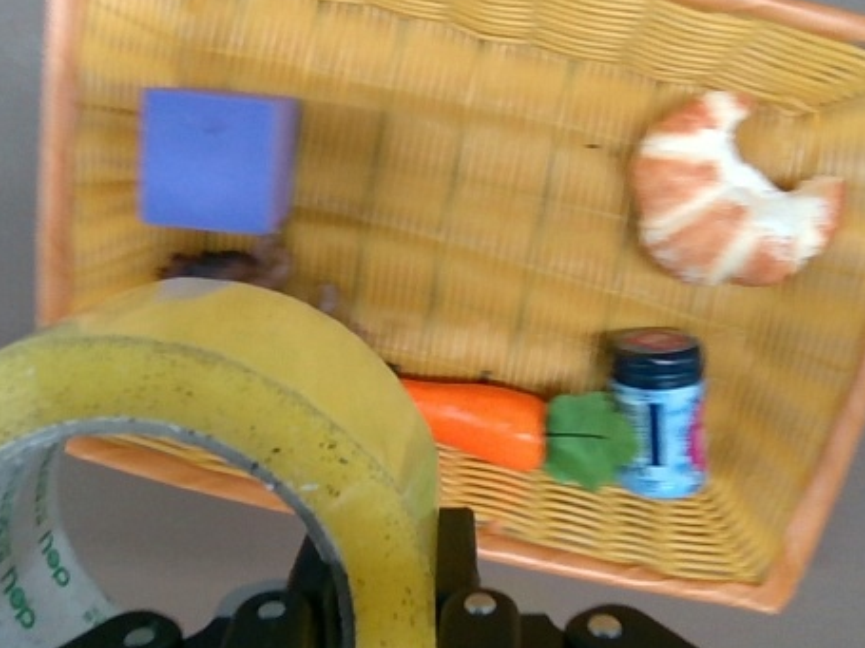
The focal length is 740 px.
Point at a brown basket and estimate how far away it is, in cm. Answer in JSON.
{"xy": [480, 73], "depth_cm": 37.9}
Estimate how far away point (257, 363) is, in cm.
12.7
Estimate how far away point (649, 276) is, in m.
0.40
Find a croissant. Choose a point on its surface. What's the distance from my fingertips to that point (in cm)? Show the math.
Where the fingertips would meet: pixel (394, 544), depth ~ 16.4 cm
Croissant: pixel (715, 225), depth ~ 34.1 cm
Forward = object depth - fingertip depth = 34.1 - 16.4 = 17.7 cm
Right of the fingertips ~ 13.7 cm
Down from the fingertips ~ -8.4 cm
Straight-line distance = sqrt(forward**2 + right**2 + down**2) = sqrt(17.7**2 + 13.7**2 + (-8.4)**2) = 23.9 cm
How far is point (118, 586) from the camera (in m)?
0.46
